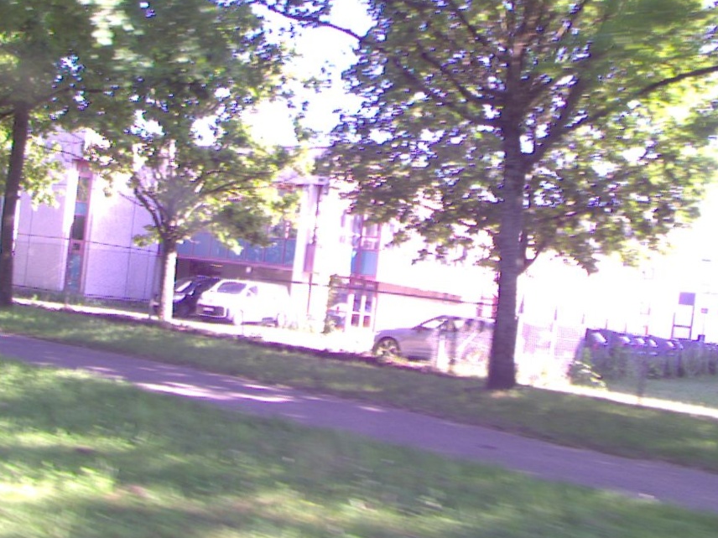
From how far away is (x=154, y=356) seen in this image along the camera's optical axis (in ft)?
43.3

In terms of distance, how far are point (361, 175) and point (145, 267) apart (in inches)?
1146

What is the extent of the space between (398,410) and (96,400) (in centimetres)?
384

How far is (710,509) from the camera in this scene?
604 centimetres

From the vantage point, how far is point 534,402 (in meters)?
11.6

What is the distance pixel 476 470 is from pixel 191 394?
440cm

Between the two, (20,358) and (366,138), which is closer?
(20,358)

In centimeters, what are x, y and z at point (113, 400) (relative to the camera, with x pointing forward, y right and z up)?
(846, -250, -130)

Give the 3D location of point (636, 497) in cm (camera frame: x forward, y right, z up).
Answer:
(671, 230, -182)

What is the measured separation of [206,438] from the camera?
22.6 feet

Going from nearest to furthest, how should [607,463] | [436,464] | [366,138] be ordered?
[436,464], [607,463], [366,138]

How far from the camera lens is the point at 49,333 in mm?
14737

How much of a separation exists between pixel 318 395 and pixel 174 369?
2.48 metres

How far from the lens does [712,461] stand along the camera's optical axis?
8851 mm

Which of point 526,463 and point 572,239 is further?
point 572,239

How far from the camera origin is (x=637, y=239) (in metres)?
18.6

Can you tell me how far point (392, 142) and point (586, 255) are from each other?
4.93 meters

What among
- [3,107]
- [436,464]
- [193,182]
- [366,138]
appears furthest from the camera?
[193,182]

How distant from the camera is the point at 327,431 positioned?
7713 mm

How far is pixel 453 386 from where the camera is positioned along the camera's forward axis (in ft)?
42.8

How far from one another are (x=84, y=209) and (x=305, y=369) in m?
29.0

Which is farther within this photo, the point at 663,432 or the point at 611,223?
the point at 611,223

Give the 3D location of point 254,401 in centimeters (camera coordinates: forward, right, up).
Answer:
(1006, -127, -156)
